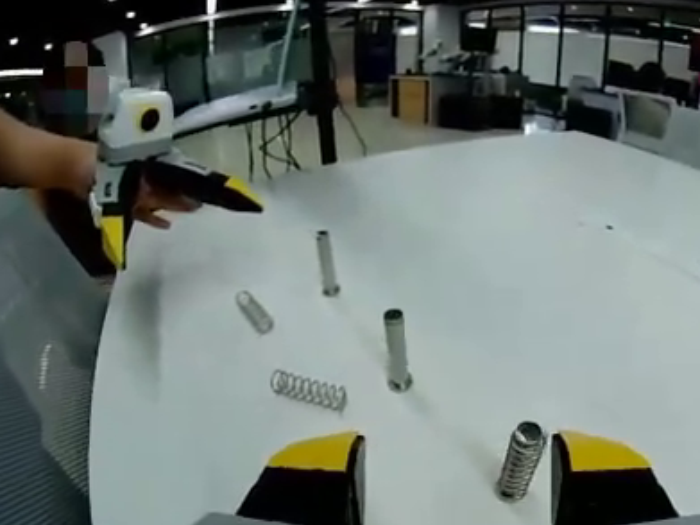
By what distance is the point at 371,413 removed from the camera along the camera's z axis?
221 mm

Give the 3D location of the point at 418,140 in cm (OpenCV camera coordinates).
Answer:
(75.6, -144.2, 427.2)

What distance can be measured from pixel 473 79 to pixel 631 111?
3.076 metres

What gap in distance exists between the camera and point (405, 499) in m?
0.166

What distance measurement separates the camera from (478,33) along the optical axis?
4.310m

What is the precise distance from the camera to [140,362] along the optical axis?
0.937 feet

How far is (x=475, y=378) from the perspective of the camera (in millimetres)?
232

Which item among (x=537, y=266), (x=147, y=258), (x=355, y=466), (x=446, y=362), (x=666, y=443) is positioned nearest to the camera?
(x=355, y=466)

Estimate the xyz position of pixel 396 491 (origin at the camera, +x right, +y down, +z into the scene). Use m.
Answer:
(0.018, 0.119, 0.171)

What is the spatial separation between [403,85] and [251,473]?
18.322 feet

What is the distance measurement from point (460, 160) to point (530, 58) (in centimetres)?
576.5

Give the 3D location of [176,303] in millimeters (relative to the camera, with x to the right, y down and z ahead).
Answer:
(-181, 40, 361)

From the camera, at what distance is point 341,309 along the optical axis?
0.323 m

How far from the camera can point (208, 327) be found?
0.320 m

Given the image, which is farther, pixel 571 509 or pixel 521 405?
pixel 521 405

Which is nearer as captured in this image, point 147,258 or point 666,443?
point 666,443

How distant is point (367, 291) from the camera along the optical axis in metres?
0.341

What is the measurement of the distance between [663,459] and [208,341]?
0.341 m

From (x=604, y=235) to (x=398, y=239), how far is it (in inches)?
9.98

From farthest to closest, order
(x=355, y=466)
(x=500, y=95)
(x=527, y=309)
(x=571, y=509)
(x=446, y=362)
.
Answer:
(x=500, y=95) → (x=527, y=309) → (x=446, y=362) → (x=355, y=466) → (x=571, y=509)

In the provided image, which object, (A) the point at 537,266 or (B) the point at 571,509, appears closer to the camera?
(B) the point at 571,509

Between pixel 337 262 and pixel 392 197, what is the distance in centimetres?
19.6

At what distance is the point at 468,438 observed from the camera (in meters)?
0.193
